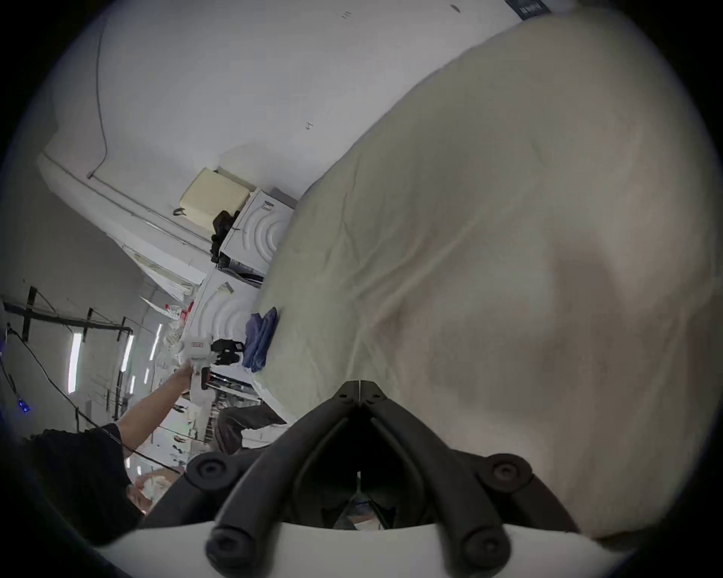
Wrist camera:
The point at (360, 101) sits 78.2 cm from the camera.
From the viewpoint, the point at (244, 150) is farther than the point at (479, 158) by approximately 96.2 cm.
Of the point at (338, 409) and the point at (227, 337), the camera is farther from the point at (227, 337).
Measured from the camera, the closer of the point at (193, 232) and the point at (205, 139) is the point at (205, 139).
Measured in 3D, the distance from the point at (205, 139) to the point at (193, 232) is 101.1 cm.
